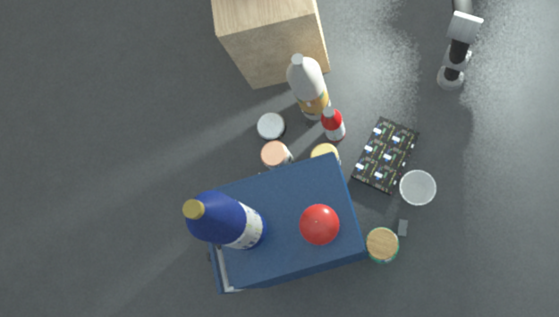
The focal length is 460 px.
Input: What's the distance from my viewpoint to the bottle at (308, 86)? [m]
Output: ~1.14 m
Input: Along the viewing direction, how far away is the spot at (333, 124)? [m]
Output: ~1.21 m
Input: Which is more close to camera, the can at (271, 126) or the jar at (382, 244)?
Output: The jar
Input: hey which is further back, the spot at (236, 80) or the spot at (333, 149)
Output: The spot at (236, 80)
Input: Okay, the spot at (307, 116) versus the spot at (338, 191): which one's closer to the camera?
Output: The spot at (338, 191)
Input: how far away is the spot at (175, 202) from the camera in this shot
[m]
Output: ~1.40 m
